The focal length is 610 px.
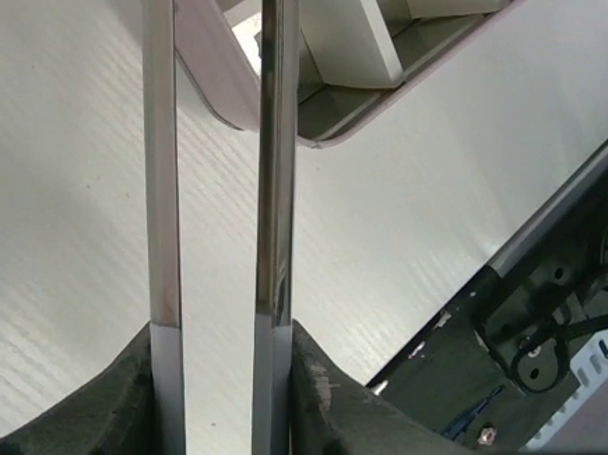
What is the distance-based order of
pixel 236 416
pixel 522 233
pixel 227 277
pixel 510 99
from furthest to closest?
1. pixel 522 233
2. pixel 510 99
3. pixel 236 416
4. pixel 227 277

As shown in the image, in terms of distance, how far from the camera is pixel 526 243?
318mm

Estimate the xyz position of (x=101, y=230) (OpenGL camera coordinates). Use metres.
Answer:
(-0.074, -0.001, -0.214)

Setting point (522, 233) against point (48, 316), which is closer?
point (48, 316)

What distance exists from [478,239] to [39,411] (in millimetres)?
213

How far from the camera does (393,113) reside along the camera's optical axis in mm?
261

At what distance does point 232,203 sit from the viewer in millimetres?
236

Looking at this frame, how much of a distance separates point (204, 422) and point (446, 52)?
0.17 metres

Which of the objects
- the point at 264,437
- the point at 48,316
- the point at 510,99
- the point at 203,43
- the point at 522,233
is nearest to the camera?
the point at 264,437

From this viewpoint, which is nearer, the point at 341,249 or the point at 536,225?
the point at 341,249

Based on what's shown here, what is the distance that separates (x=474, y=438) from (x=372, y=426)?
269 mm

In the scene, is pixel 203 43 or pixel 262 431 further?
pixel 203 43

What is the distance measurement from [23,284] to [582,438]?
0.34 m

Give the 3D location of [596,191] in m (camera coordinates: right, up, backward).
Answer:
(0.146, 0.017, -0.325)

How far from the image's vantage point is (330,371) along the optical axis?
0.11 m

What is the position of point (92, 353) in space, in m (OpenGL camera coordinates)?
(-0.082, -0.049, -0.224)

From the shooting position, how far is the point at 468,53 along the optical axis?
27.2 cm

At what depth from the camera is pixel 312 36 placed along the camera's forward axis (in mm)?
218

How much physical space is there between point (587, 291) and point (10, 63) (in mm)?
292

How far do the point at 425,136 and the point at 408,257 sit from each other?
0.181ft

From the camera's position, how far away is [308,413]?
0.09 metres

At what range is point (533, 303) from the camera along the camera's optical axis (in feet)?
1.05

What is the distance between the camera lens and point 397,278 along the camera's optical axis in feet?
0.94
